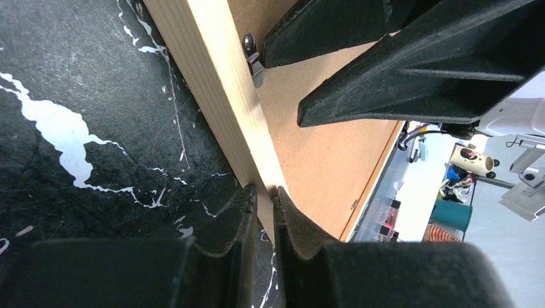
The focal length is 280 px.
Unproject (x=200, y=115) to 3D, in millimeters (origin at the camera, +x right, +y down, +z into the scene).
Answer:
(-28, -17, 115)

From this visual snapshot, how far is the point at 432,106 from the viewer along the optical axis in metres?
0.114

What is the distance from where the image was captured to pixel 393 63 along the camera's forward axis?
0.279 ft

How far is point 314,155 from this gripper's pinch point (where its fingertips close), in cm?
7.1

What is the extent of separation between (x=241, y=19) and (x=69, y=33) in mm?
59

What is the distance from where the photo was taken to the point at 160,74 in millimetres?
94

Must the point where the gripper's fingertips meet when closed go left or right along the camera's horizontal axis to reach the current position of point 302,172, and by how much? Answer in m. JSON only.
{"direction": "right", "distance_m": 0.027}

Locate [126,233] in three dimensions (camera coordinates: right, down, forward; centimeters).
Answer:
(-5.2, 2.9, 10.2)

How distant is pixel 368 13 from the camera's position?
118mm

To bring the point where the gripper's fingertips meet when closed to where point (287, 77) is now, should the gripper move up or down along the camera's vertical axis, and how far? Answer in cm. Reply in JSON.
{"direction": "up", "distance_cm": 6.0}

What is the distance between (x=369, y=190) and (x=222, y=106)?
32.6 centimetres

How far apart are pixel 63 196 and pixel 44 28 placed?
4.5cm

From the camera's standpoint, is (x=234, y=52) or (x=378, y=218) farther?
(x=378, y=218)

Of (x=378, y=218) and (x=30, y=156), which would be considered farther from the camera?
(x=378, y=218)

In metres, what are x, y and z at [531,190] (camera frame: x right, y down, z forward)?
(0.860, 0.112, 0.895)

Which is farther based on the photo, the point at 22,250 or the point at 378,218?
the point at 378,218

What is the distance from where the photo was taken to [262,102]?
13.8cm

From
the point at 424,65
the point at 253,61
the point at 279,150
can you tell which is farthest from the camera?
the point at 279,150

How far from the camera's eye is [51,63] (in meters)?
0.069

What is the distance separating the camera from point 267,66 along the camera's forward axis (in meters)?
0.121

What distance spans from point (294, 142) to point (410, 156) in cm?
92.4

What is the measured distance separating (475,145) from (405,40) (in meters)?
3.203

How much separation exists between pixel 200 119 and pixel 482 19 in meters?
0.098

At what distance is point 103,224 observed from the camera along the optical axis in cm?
9.3

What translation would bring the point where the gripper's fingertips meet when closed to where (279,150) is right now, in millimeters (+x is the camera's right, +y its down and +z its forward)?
(10, -21, 16)

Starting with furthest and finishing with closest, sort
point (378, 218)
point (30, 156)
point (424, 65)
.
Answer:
point (378, 218)
point (424, 65)
point (30, 156)

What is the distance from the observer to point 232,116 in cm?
10.4
